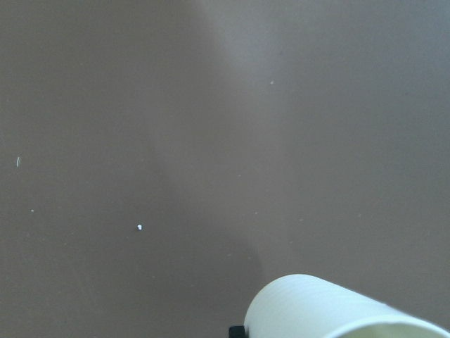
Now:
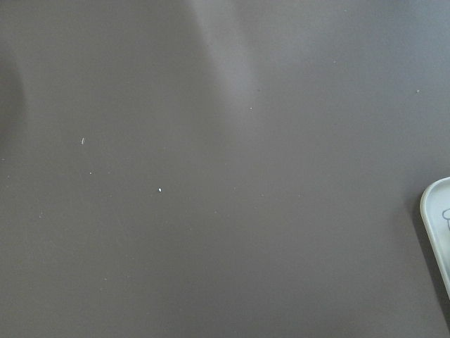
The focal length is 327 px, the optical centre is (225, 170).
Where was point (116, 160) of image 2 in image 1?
[69, 186]
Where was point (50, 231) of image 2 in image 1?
out of view
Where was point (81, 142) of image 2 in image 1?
[16, 164]
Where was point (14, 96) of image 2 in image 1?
out of view
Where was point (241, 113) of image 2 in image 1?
[257, 93]
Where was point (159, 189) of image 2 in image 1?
[139, 226]
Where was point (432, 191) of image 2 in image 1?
out of view
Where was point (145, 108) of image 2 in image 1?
[107, 102]
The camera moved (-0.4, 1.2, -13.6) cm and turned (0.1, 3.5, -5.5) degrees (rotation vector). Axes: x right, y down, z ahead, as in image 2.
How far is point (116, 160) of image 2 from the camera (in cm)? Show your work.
In image 1: (69, 186)
Lens distortion: small
Corrected for the turn = (69, 186) rotated by (-0.1, -3.5, 5.5) degrees = (43, 171)
Shift in x = 43 − 116 = -73 px
Pixels from centre = 43 − 225 = -182 px
Depth = (focal length × move right − pixels from centre × move ahead) ÷ shift = (327 × (-0.4) − (-182) × (-13.6)) ÷ (-73) = (-130.8 − 2475.2) ÷ (-73) = -2606 ÷ (-73) = 35.7 cm
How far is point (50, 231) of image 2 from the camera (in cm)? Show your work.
In image 1: out of view, so can't triangulate
Estimated depth ≈ 34.5 cm
